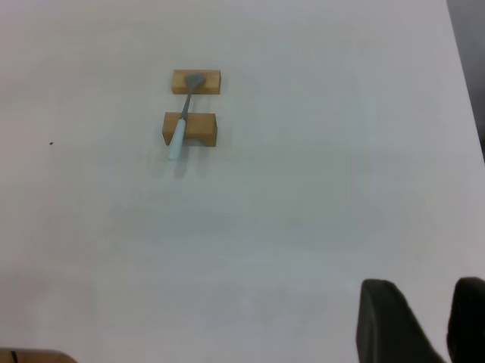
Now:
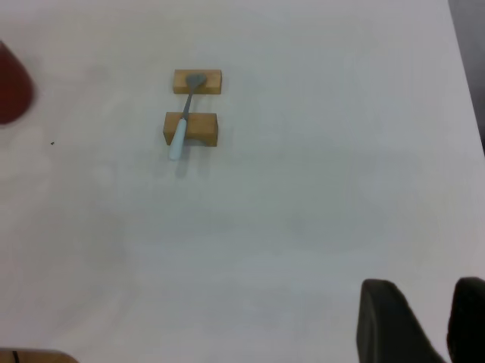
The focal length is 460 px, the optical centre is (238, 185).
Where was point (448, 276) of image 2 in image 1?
[446, 276]
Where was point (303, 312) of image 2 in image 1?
[302, 312]
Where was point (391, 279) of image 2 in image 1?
[390, 279]
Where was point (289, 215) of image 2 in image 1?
[287, 215]
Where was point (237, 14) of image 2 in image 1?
[236, 15]
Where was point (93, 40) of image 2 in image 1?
[92, 40]
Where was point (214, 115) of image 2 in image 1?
[213, 115]
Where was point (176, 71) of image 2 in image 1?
[175, 71]
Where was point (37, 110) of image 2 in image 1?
[36, 109]
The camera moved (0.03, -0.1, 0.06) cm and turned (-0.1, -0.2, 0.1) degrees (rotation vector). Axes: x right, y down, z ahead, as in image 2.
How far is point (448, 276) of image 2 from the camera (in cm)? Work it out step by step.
In image 1: (446, 276)
Lens distortion: small
Corrected for the turn = (446, 276) rotated by (0.1, 0.2, -0.1) degrees = (448, 275)
Parallax in y = 275 - 276 = -1 px, too small to triangulate
Estimated depth: about 47.2 cm
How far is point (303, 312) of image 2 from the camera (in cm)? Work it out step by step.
In image 1: (302, 312)
Lens distortion: small
Corrected for the turn = (302, 312) rotated by (0.1, 0.2, -0.1) degrees = (304, 311)
Parallax in x = 304 - 303 = 1 px, too small to triangulate
Estimated depth: about 45.9 cm
